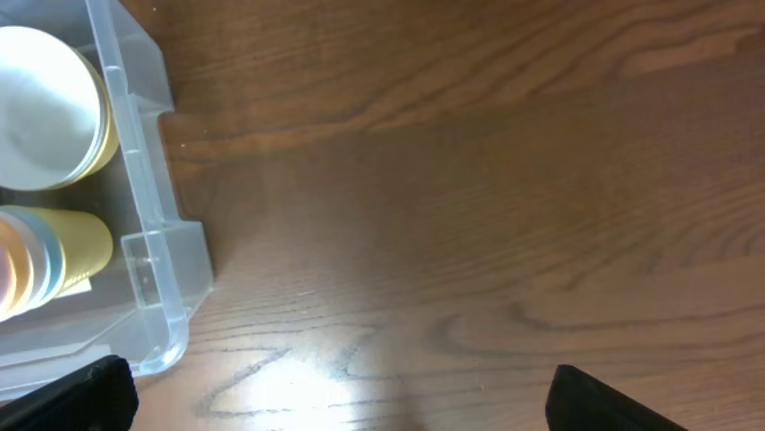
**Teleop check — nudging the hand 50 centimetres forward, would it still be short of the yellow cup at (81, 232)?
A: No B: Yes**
A: No

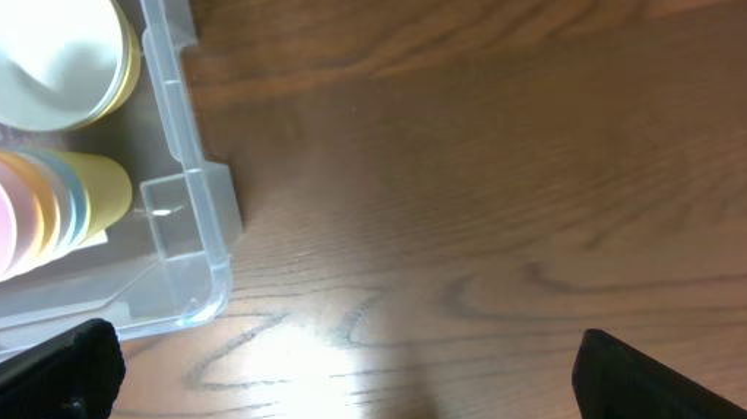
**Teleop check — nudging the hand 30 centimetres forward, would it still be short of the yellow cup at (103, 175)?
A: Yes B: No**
B: No

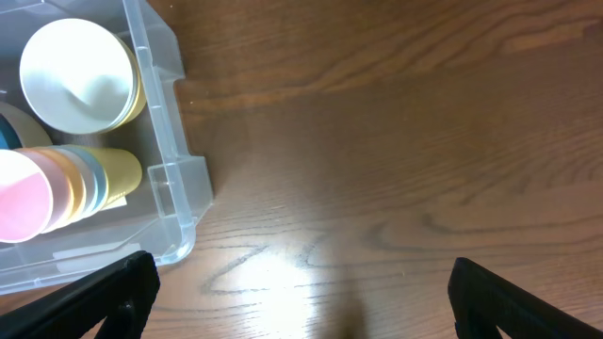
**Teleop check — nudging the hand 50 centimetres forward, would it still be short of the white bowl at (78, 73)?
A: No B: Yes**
A: No

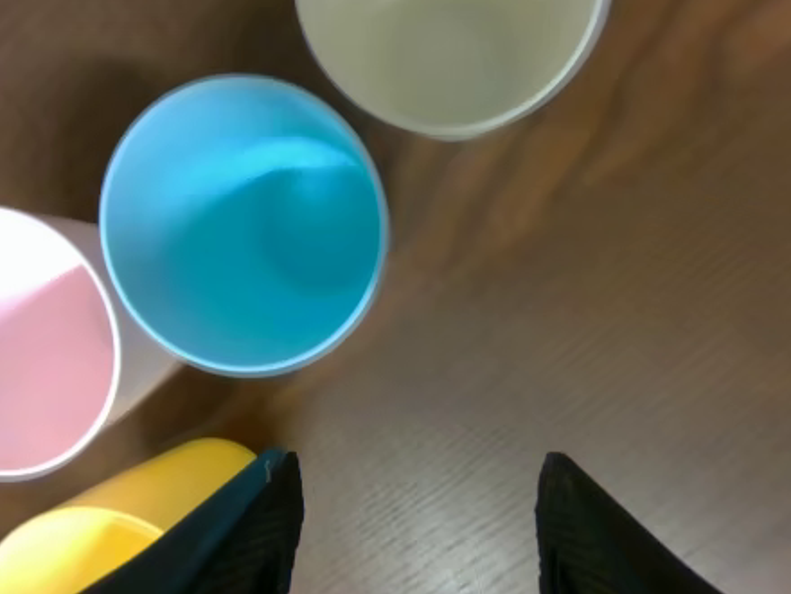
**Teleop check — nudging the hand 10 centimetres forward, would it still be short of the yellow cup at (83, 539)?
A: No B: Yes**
A: No

